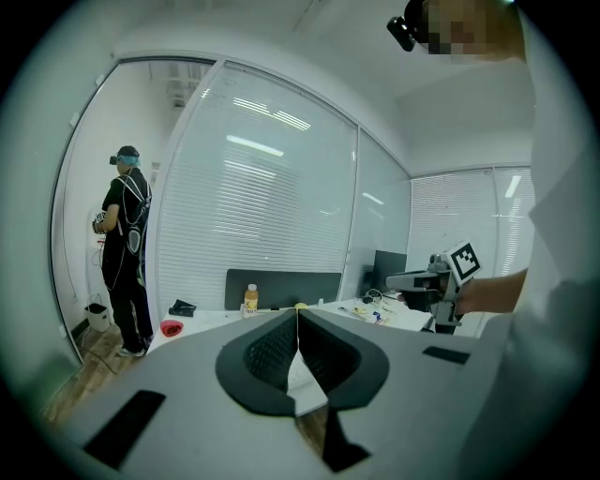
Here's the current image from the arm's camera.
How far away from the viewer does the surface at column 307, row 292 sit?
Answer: 90.5cm
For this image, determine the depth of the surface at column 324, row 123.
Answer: 91.0cm
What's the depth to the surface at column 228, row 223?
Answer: 66.9cm
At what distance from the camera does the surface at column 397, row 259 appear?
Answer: 122.0cm
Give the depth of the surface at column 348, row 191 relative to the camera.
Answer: 105.3cm
